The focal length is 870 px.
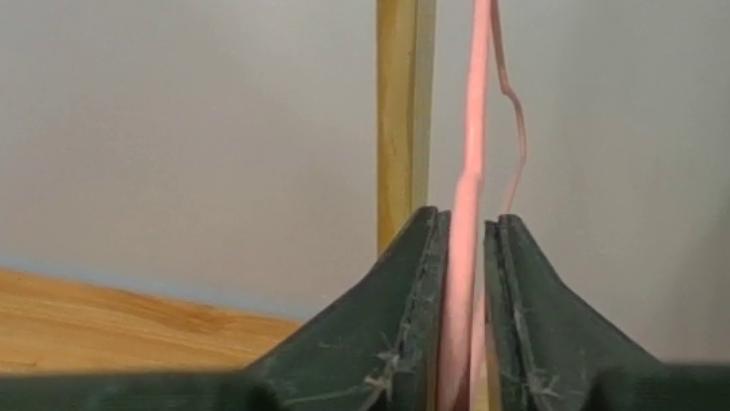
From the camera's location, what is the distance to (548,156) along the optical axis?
629mm

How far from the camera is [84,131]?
0.73 m

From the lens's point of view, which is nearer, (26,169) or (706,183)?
(706,183)

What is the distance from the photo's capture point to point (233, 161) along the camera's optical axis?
0.71m

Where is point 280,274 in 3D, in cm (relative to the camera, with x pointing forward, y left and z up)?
(77.9, 7.0, -5.8)

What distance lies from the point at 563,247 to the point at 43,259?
1.580 feet

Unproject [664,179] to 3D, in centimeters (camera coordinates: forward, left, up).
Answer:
(61.5, -22.0, 1.8)

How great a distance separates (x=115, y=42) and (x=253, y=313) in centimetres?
27.4

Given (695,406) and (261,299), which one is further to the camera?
(261,299)

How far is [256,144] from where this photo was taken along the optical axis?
692mm

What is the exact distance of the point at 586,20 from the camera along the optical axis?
1.811 feet

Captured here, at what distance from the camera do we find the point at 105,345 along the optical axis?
2.567ft

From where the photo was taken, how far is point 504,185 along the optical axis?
0.66 metres

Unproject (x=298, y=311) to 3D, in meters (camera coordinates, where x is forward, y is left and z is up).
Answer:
(0.800, 0.056, -0.094)

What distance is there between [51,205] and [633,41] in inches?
20.55

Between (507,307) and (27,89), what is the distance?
686 millimetres

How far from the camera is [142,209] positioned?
2.528 feet

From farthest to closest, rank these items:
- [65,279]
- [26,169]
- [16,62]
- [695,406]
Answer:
[65,279] > [26,169] > [16,62] > [695,406]

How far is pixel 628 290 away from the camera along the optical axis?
0.69 m

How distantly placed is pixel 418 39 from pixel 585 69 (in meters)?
0.26

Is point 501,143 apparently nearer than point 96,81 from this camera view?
Yes

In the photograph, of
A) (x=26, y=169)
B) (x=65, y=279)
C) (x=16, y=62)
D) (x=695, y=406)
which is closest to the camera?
(x=695, y=406)

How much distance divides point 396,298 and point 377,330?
0.01 m
